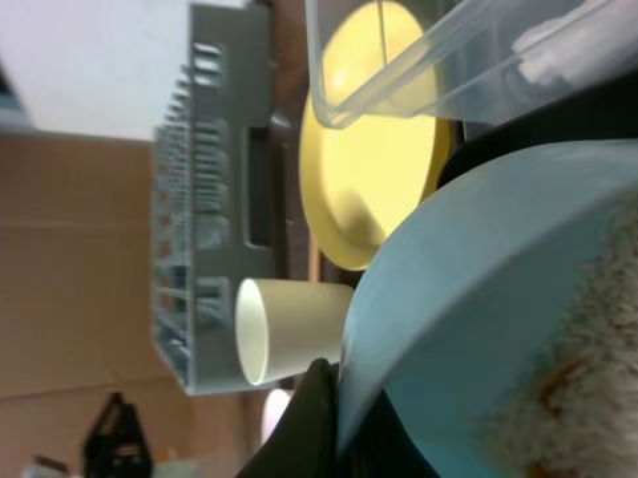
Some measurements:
Quick one: how much further out is the spot at (95, 311) than the spot at (576, 45), in cm? Roughly is fine. Number only.
Answer: 89
Quick one: how much further out is the spot at (222, 250) than the spot at (536, 124), in cm? Roughly is fine. Number only.
Answer: 35
Quick one: how much further out is the spot at (92, 324) than the spot at (544, 138), in cm? Roughly is fine. Number only.
Answer: 87
What's the depth of the spot at (261, 89) in this frame, in cm? Roughly is fine. Number only.
Answer: 54
Determine the distance from the spot at (576, 45) to the spot at (222, 250). I need it in cm. Roughly is fine. Number only.
Answer: 42
